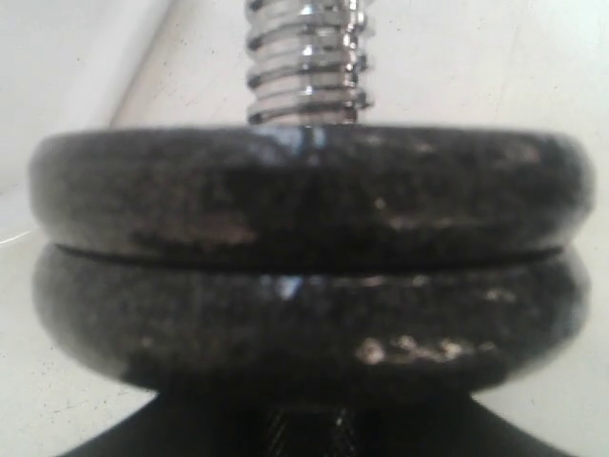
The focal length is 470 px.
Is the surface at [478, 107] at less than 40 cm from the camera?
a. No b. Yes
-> b. Yes
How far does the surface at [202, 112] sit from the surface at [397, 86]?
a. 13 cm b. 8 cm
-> b. 8 cm
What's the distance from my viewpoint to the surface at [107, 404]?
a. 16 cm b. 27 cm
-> a. 16 cm
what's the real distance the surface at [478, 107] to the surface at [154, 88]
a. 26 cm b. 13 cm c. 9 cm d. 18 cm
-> b. 13 cm
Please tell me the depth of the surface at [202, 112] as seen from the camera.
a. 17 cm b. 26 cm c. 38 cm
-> a. 17 cm
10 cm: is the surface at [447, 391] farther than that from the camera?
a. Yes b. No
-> b. No
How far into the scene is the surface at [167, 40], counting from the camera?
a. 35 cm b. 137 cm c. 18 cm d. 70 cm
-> c. 18 cm
